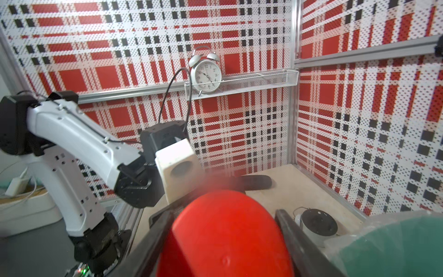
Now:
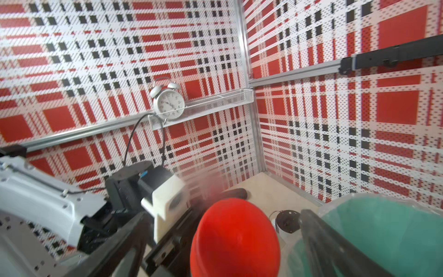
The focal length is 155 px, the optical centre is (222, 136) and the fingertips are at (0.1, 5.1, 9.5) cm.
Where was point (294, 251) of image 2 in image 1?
[337, 258]
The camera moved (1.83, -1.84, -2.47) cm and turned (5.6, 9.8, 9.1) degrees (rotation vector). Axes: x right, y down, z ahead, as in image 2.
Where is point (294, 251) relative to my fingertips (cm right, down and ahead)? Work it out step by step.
In image 1: (337, 258)
Lens distortion: small
With the camera's turn undone = (337, 258) rotated by (-5.6, -9.8, -9.1) degrees = (324, 251)
Parallax in x = 324 − 294 = 30 px
Pixels from centre = 324 − 222 = 102 px
Depth = (focal length × move right − pixels from centre × move ahead) / parallax = (155 × 1.83 − 102 × (-2.47)) / 30 = (283.65 − (-251.94)) / 30 = 535.59 / 30 = 17.9 cm
Right of the camera ≈ 8.2 cm
Down from the camera ≈ 12.4 cm
Offset = (right, down, depth) − fingertips = (8.2, 12.4, 17.9) − (0.1, 5.1, 9.5) = (8.1, 7.3, 8.4) cm
Between the fingers? no
